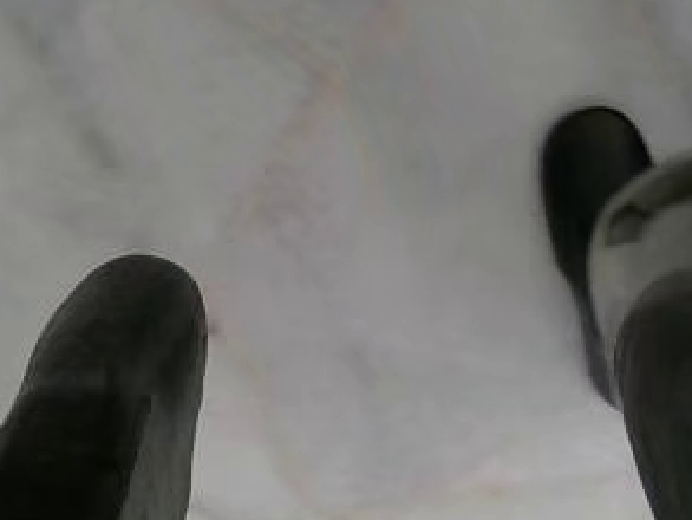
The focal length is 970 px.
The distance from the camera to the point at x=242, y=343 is 62.1cm.
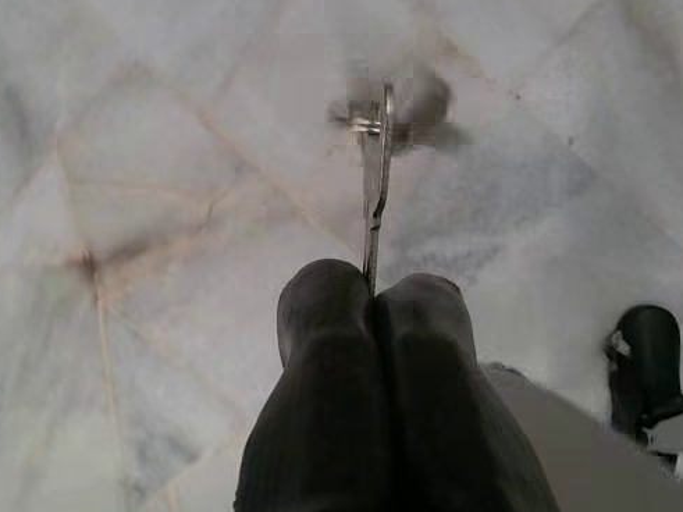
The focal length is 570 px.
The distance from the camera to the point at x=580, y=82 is 62.5cm.
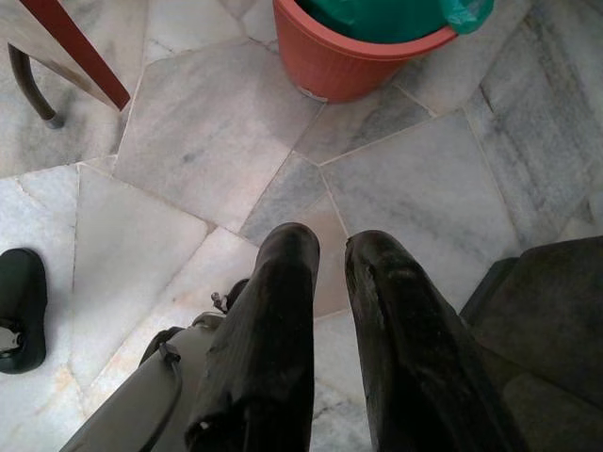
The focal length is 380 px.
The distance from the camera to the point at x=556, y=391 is 37.6cm.
